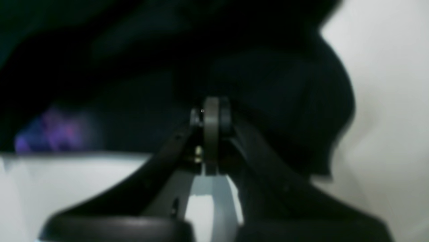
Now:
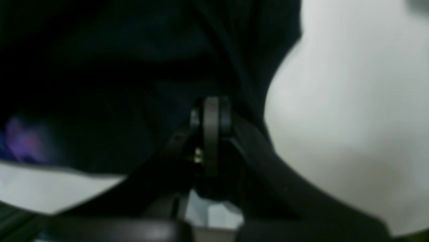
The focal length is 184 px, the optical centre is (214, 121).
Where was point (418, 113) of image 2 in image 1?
out of view
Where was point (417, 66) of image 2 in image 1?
out of view
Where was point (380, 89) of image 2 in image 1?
out of view
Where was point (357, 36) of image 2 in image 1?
[414, 138]
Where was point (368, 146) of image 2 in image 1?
out of view
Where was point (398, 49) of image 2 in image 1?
out of view
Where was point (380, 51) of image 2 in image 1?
out of view
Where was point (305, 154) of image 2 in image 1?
out of view
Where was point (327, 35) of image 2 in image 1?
[372, 139]
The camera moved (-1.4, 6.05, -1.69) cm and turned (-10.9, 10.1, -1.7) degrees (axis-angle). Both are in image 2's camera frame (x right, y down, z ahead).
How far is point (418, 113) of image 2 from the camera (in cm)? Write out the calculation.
In image 1: out of view, so can't triangulate
Estimated depth ≈ 16.2 cm
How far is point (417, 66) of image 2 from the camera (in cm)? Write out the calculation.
In image 1: out of view, so can't triangulate
Estimated depth ≈ 15.7 cm
